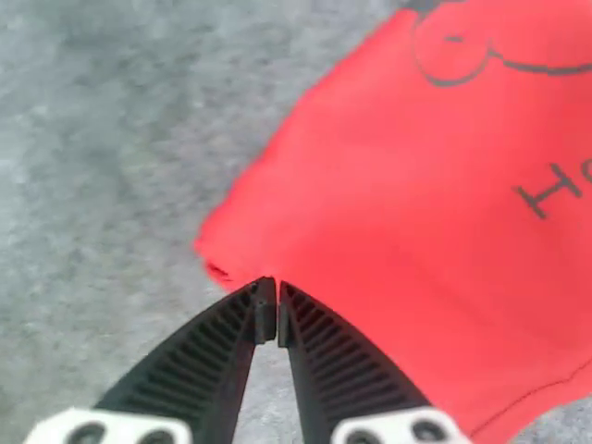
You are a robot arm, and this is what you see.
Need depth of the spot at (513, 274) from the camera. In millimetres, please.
Its depth is about 169 millimetres.
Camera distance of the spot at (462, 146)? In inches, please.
Maybe 6 inches.
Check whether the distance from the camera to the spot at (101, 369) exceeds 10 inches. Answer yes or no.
No
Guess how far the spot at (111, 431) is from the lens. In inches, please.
Close to 3 inches.
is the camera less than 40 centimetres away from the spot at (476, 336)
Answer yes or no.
Yes
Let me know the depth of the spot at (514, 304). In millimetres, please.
171 millimetres from the camera.
